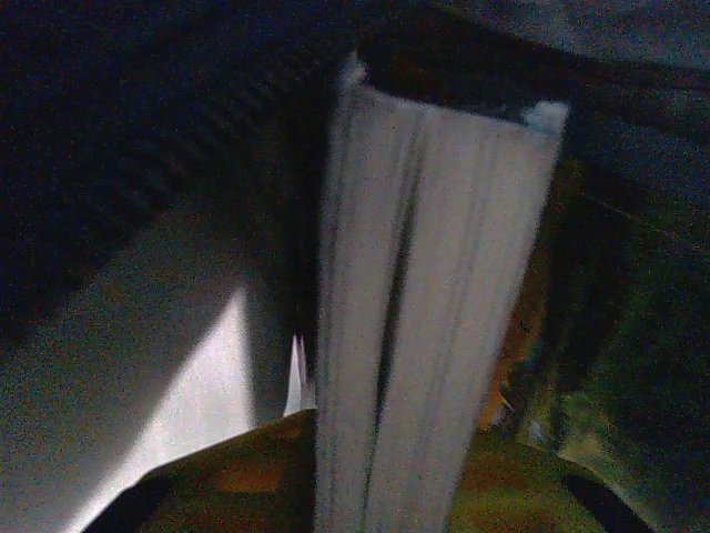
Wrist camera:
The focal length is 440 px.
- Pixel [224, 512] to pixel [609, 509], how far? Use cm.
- Roughly 5.0 centimeters.
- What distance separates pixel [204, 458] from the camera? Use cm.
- I'd estimate 7.0 centimeters.
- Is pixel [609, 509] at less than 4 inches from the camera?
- yes
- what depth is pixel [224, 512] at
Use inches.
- 2.3 inches from the camera.
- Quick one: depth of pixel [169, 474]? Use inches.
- About 2.6 inches from the camera.
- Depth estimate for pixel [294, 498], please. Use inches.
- About 2.3 inches from the camera.
